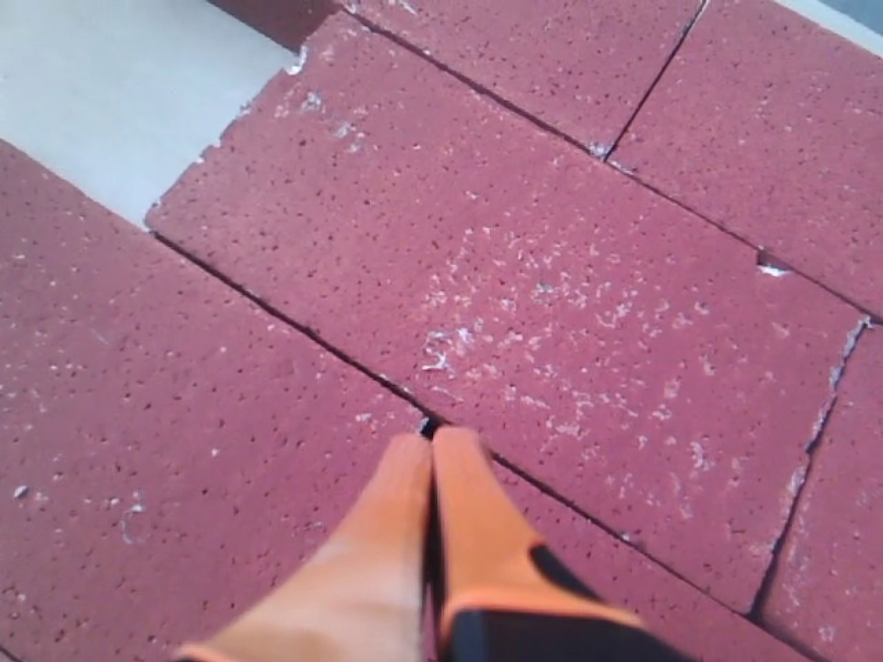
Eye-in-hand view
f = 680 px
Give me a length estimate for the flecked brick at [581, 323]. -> about 0.233 meters
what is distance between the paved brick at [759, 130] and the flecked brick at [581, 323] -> about 0.114 meters
